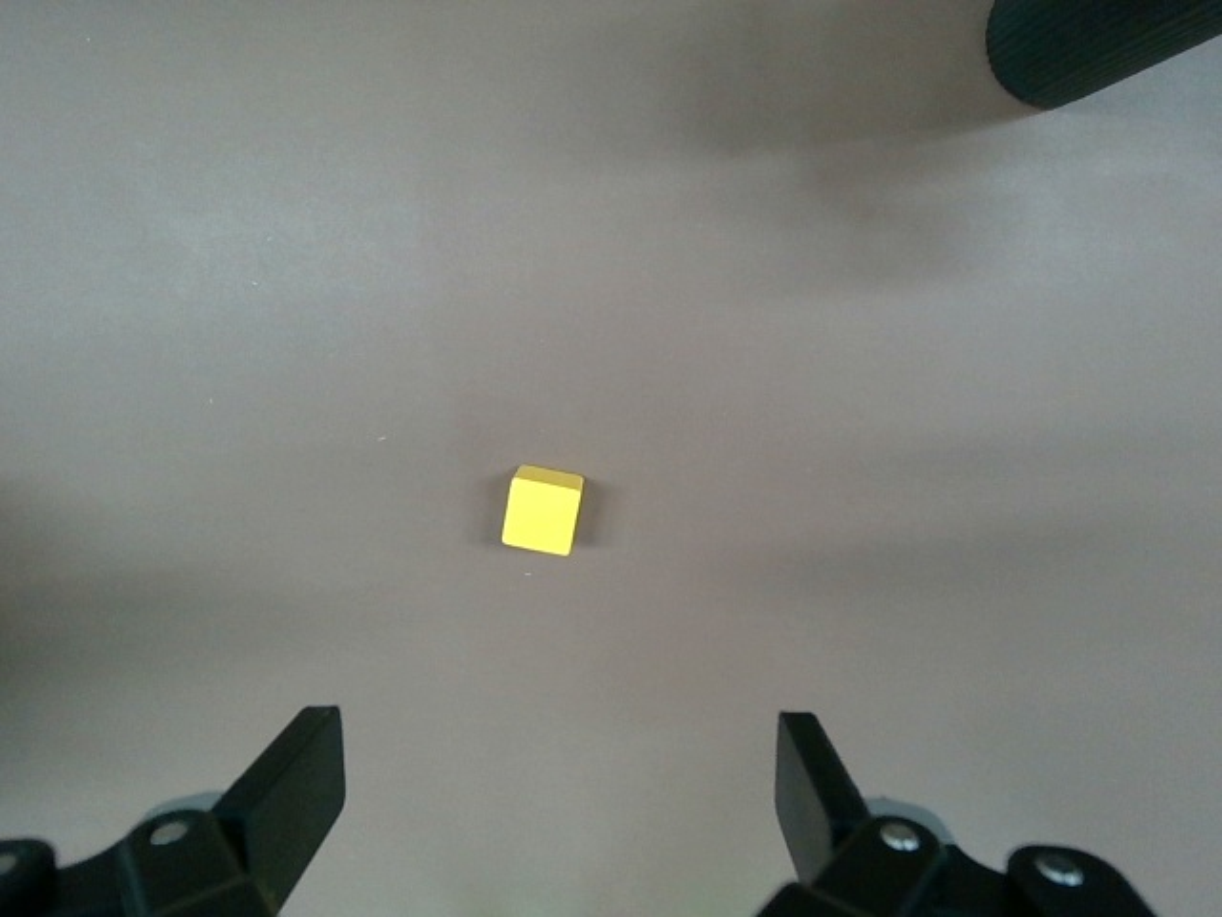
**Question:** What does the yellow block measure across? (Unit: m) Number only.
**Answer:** 0.048

